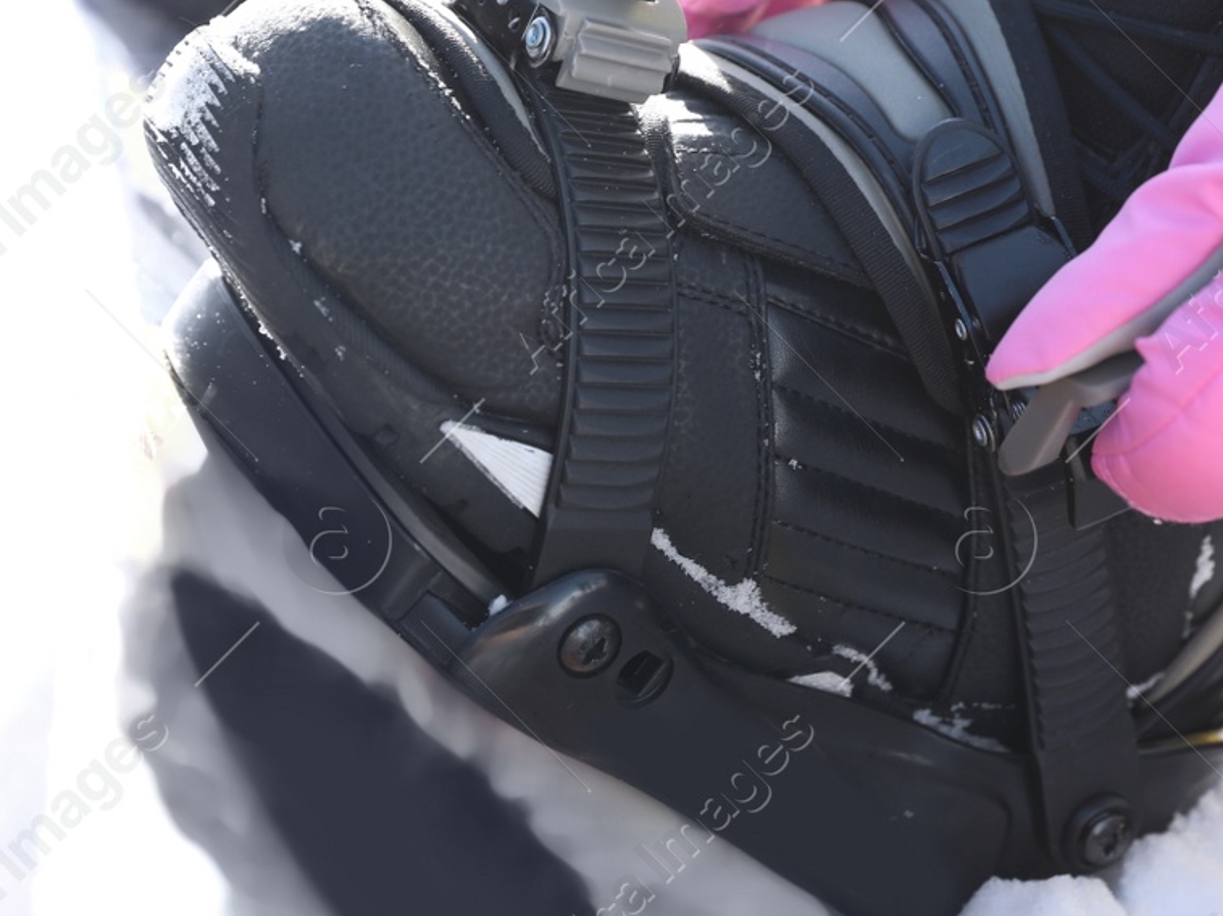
### How far away from the viewer does the binding ratchet buckle at (576,2) sit, in millimeters? Return JSON.
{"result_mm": 527}

### How far away from the viewer does the snowboard boot at (718,395) sit, in millimeters? Return JSON.
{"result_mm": 532}

### How far away from the viewer does the spot at pixel (79,374) sit, in millimeters? Return JSON.
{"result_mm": 725}

### How far away from the viewer does the spot at pixel (894,189) sit, in millimeters? Return JSON.
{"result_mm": 565}

### How far away from the viewer does the spot at pixel (581,618) sit, in millimeters? Return JSON.
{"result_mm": 512}

### How far away from the viewer does the spot at pixel (746,349) sit, in millimeters? Return JSON.
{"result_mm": 537}

### Next, the distance between the binding ratchet buckle at (576,2) and the snowboard boot at (718,395). Give it in millimeters. Return JSON.
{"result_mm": 96}

